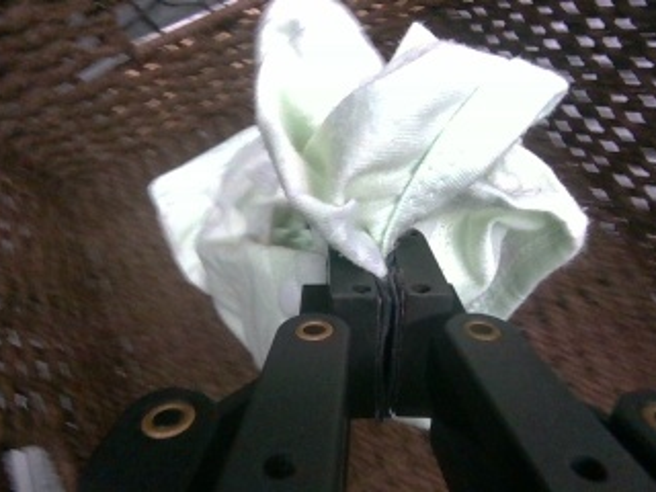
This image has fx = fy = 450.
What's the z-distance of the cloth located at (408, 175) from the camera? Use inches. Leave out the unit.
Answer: 3.8
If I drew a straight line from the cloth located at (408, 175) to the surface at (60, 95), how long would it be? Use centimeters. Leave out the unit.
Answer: 19.9
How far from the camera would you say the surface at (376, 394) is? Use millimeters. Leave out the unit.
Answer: 84
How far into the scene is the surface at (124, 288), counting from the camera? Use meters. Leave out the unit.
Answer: 0.242
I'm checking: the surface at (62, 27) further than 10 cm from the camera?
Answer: yes
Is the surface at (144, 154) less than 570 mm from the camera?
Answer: yes
